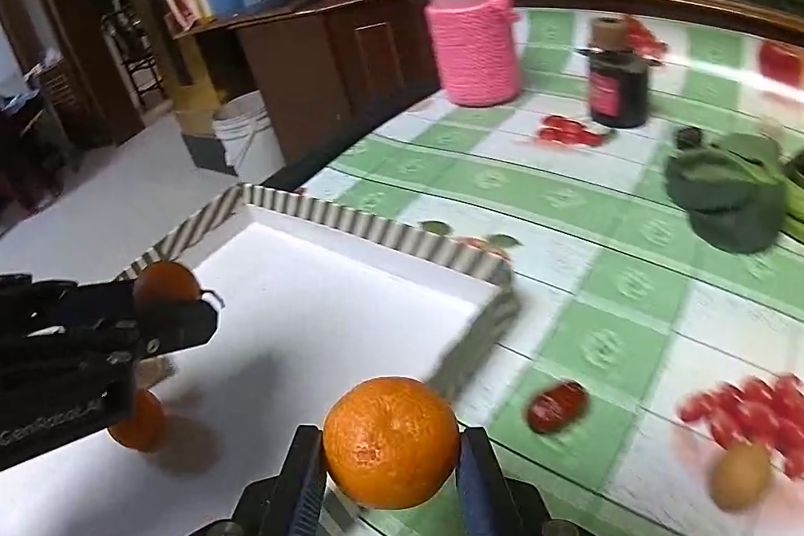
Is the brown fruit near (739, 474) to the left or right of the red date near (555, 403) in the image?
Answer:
right
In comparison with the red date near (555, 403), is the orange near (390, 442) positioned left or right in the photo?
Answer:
left
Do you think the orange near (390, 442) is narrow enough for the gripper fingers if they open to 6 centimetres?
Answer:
yes
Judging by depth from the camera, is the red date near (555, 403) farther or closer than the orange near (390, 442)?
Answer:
farther
